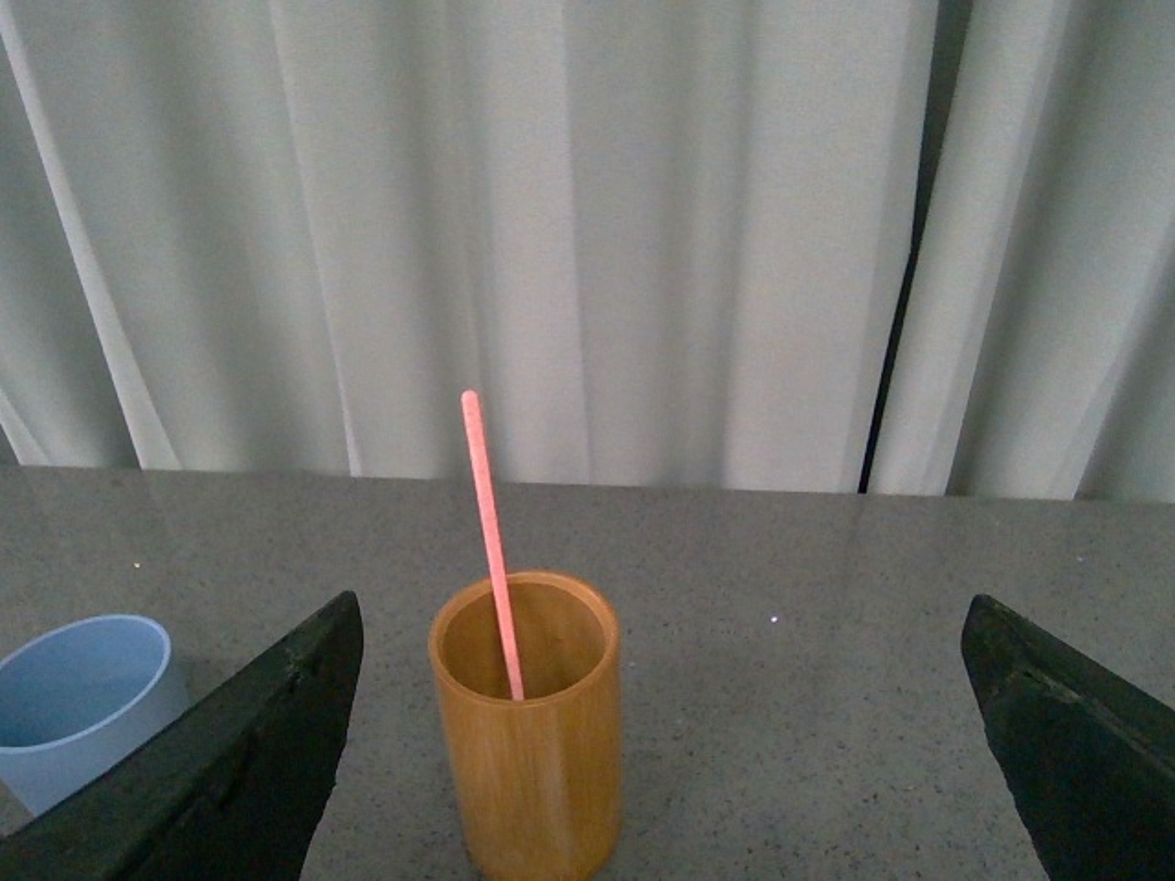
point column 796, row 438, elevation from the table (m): 0.05
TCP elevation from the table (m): 0.28
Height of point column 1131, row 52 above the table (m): 0.34
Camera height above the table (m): 0.35
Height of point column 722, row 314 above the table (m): 0.15
